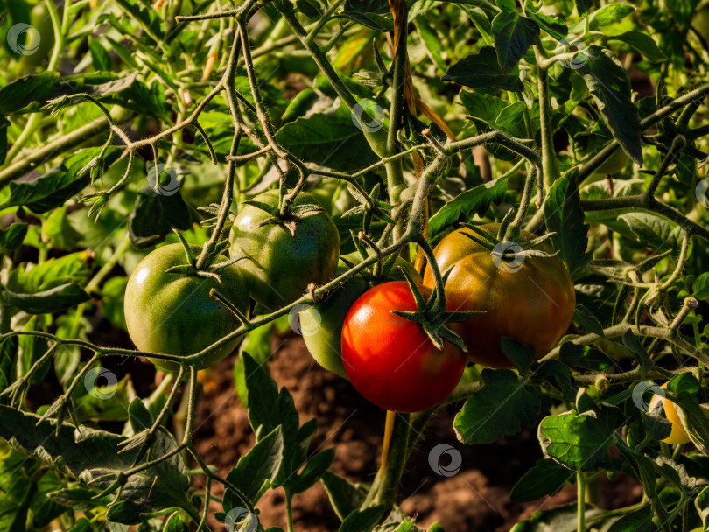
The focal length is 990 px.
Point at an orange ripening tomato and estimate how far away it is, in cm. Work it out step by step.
Location: (504, 297)
Endpoints: (434, 249), (562, 333)
Size in the image = √((562 − 434)² + (333 − 249)²) = 153 px
True size ≈ 7.7 cm
Distance = focal length × true size ÷ size in the image = 990 × 7.7 ÷ 153 = 49.8 cm
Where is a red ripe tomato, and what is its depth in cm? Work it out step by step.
Location: (396, 353)
Endpoints: (358, 300), (435, 403)
Size in the image = √((435 − 358)² + (403 − 300)²) = 129 px
True size ≈ 6.3 cm
Distance = focal length × true size ÷ size in the image = 990 × 6.3 ÷ 129 = 48.3 cm
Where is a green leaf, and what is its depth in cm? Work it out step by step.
Location: (276, 416)
Endpoints: (246, 353), (297, 480)
Size in the image = √((297 − 246)² + (480 − 353)²) = 137 px
True size ≈ 8.7 cm
Distance = focal length × true size ÷ size in the image = 990 × 8.7 ÷ 137 = 62.9 cm
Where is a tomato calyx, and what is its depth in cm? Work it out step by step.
Location: (508, 245)
Endpoints: (463, 234), (558, 254)
Size in the image = √((558 − 463)² + (254 − 234)²) = 97 px
True size ≈ 4.8 cm
Distance = focal length × true size ÷ size in the image = 990 × 4.8 ÷ 97 = 49.0 cm
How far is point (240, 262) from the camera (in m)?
0.518
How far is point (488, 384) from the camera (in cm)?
49.8
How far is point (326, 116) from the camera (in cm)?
58.0
